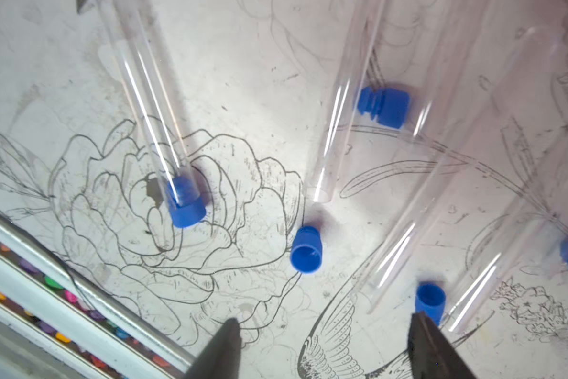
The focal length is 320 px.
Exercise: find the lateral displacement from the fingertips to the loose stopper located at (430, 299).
right: 5.4 cm
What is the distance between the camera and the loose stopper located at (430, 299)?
17.3 cm
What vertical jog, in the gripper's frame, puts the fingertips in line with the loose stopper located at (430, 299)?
down: 5.5 cm
